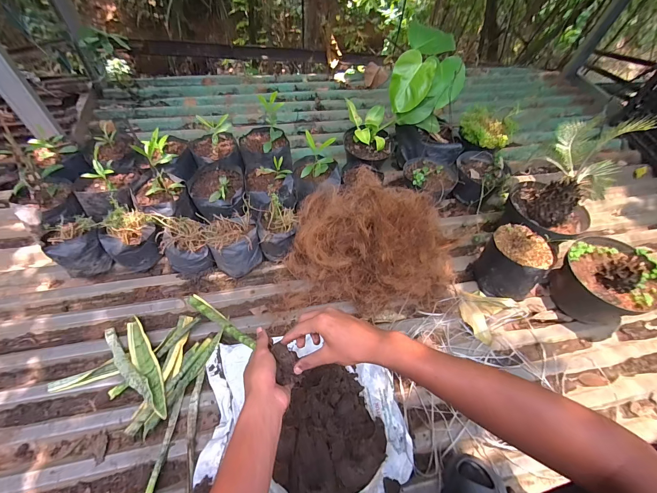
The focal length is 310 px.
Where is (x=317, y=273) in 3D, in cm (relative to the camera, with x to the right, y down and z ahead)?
(-2.8, 7.0, 80.2)

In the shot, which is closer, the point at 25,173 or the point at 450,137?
the point at 25,173

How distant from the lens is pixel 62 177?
85.6 cm

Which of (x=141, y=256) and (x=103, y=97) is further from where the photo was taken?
(x=103, y=97)

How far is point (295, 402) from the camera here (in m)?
0.61

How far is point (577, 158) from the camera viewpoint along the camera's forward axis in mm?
816

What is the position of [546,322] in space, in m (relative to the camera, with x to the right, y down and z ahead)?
(0.580, 0.203, 0.828)

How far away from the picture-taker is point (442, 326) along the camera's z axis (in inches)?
31.50

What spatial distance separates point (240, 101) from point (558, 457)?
144.8cm

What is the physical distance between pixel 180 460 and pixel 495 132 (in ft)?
4.08

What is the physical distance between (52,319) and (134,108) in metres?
0.89

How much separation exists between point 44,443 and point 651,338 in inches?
56.94

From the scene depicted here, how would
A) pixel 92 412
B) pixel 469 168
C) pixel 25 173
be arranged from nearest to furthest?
pixel 92 412 → pixel 25 173 → pixel 469 168

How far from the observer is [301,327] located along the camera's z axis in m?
0.44

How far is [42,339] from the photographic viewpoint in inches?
29.31

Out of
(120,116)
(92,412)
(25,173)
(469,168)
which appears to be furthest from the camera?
(120,116)

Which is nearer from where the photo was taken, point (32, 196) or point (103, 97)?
point (32, 196)

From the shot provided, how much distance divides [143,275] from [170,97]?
0.88m

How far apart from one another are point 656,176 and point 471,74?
921 mm

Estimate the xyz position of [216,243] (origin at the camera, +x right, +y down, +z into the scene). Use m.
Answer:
(-0.283, -0.009, 0.791)

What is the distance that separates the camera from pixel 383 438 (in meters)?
0.62

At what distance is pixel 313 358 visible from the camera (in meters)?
0.43

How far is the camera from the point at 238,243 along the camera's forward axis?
0.80 metres
